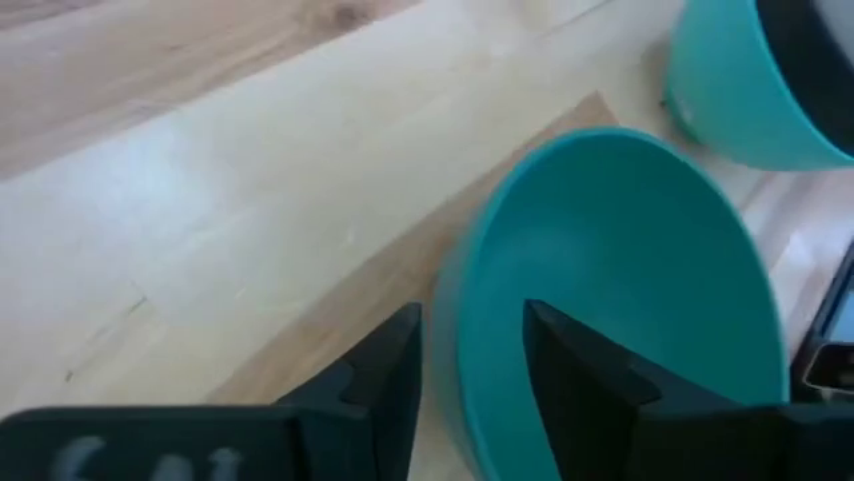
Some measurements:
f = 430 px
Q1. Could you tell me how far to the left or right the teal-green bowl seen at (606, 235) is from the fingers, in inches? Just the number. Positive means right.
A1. +2.8

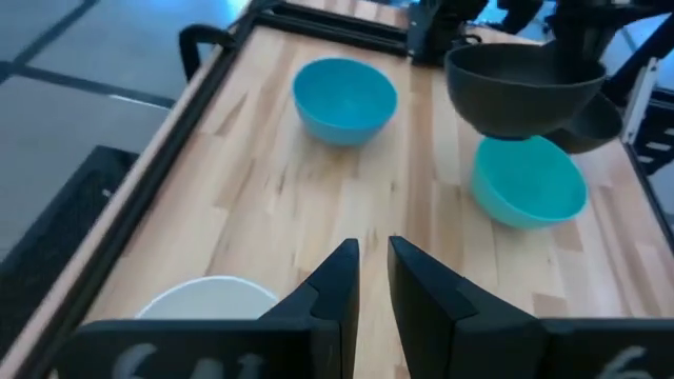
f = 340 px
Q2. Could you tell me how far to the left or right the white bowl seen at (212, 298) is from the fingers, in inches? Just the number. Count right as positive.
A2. -5.1

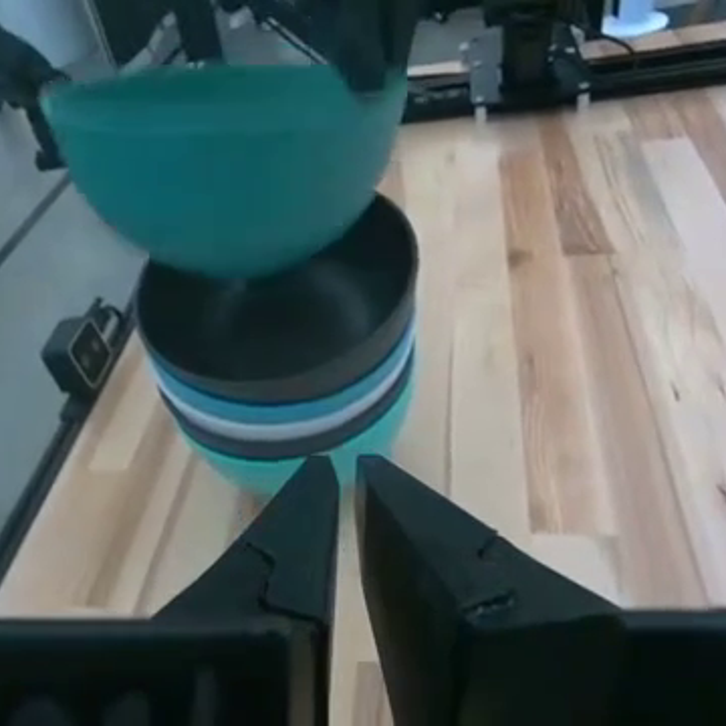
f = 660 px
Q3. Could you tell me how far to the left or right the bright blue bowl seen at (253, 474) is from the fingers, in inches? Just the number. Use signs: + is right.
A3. -1.0

